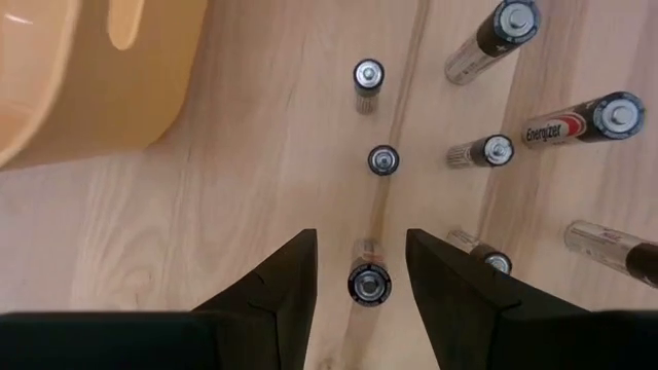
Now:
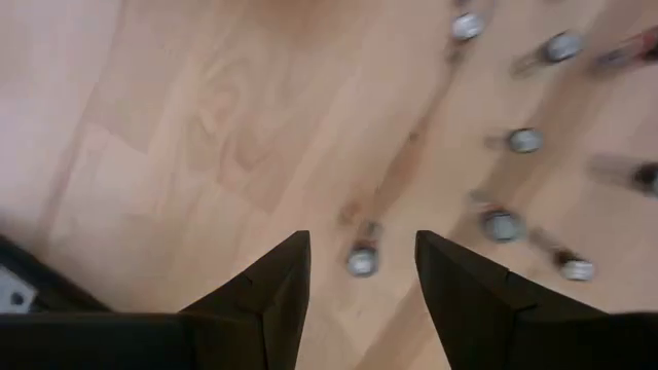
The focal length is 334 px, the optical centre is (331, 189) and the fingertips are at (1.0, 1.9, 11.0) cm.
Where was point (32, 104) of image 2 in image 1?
out of view
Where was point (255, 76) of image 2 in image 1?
[167, 246]
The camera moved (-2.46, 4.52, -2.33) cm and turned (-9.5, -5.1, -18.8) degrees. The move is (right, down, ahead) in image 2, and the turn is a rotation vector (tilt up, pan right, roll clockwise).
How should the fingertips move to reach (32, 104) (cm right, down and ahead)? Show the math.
Match in image 1: out of view, so can't triangulate
Depth ≈ 22.3 cm
Right of the camera ≈ -20.3 cm
Down from the camera ≈ -5.7 cm
Offset = (right, down, depth) - fingertips = (-20.3, -5.7, 22.3) - (1.0, 1.9, 11.0) = (-21.3, -7.6, 11.3) cm
Between the fingers? no
